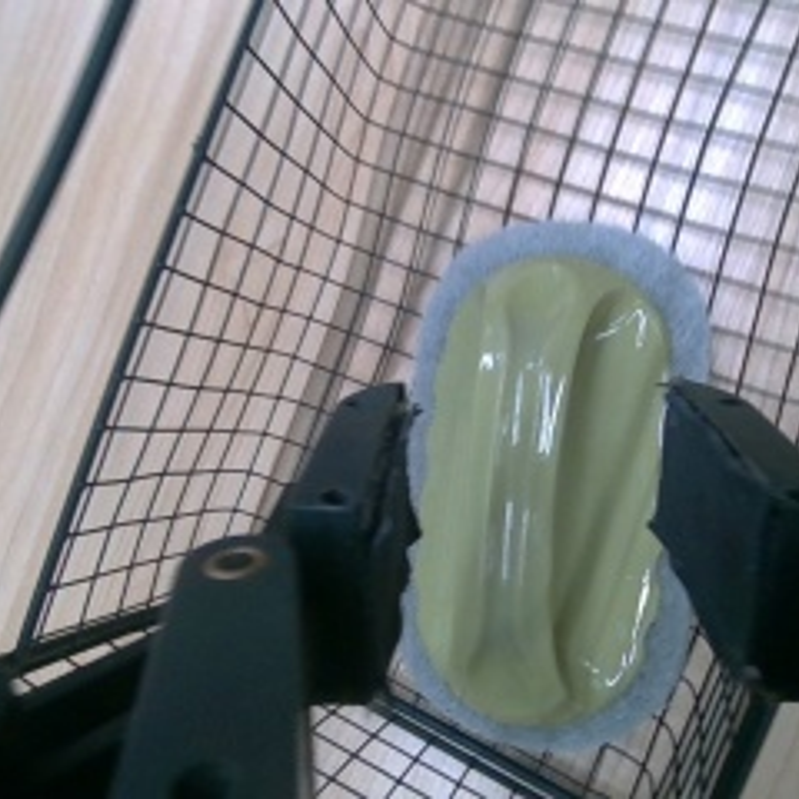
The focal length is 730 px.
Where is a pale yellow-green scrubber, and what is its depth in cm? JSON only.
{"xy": [547, 617], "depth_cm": 16.5}
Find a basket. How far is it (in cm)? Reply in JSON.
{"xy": [777, 131], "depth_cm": 19.5}
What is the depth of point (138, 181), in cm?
25.9
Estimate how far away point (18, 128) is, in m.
0.278
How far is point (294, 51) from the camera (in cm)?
23.7
